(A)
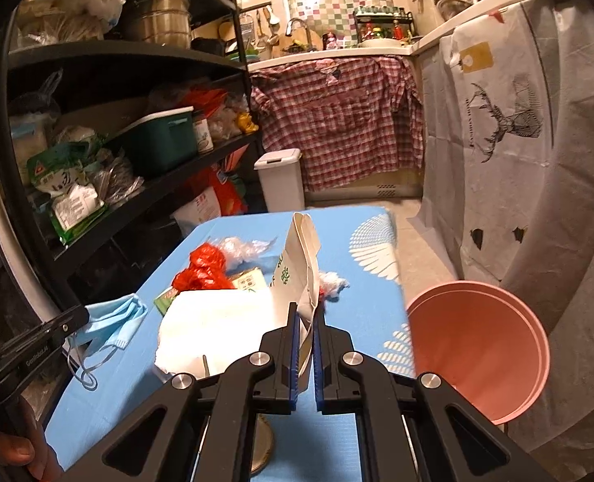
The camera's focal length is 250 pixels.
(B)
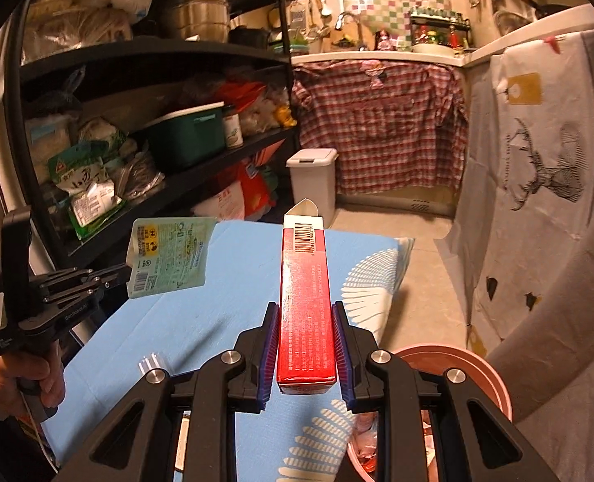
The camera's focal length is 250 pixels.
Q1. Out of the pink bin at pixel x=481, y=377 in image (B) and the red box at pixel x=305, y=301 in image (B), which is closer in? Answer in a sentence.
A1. It looks like the red box is nearer.

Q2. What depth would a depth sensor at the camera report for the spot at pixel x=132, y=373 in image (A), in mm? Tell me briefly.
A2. About 252 mm.

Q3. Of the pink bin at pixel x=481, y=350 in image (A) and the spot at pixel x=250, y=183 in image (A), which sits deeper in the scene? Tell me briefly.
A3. Probably the spot at pixel x=250, y=183 in image (A).

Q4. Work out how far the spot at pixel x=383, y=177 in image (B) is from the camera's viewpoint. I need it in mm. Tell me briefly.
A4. Close to 1151 mm.

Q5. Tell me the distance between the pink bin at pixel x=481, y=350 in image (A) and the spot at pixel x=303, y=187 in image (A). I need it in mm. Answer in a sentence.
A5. That's roughly 1126 mm.

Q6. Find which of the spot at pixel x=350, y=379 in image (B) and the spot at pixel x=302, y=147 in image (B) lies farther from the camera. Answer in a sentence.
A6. The spot at pixel x=302, y=147 in image (B) is the farther one.

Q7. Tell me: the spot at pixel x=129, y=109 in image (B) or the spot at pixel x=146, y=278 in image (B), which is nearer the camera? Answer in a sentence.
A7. The spot at pixel x=146, y=278 in image (B) is in front.

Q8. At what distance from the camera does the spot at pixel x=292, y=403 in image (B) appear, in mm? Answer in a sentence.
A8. It's roughly 255 mm from the lens.

